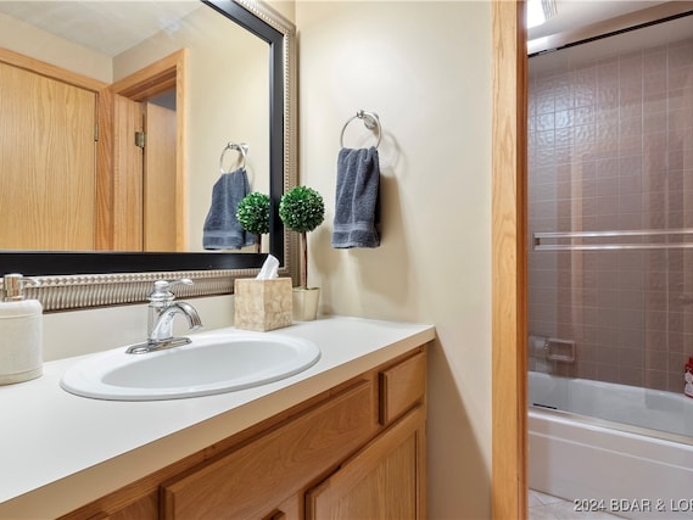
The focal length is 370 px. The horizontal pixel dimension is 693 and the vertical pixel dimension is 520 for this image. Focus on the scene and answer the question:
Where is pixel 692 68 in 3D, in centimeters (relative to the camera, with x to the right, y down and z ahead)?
(179, -99, 183)

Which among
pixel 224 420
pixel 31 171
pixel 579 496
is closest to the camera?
pixel 224 420

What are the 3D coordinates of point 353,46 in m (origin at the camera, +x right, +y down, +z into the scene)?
(0.03, -0.75, 1.28)

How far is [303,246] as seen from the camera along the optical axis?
1.26 m

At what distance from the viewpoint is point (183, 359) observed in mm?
873

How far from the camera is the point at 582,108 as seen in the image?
2.11 m

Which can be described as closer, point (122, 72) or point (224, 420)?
point (224, 420)

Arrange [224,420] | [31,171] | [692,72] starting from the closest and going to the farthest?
1. [224,420]
2. [31,171]
3. [692,72]

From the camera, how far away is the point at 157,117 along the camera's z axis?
3.26 feet

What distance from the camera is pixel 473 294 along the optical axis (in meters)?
1.04

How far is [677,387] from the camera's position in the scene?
6.12ft

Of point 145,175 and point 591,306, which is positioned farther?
point 591,306

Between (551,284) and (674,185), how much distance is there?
0.80 m

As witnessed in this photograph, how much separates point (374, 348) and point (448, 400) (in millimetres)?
405

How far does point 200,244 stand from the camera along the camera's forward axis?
1101mm

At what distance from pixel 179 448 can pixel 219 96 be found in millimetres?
1044

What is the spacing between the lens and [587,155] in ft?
6.91

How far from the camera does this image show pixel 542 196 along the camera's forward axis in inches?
87.5

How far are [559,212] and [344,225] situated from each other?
165cm

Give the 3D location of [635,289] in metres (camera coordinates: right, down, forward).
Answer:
(1.62, 0.16, 2.00)

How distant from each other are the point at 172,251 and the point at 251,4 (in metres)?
0.89

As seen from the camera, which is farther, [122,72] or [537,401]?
[537,401]

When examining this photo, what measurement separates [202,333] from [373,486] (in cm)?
60
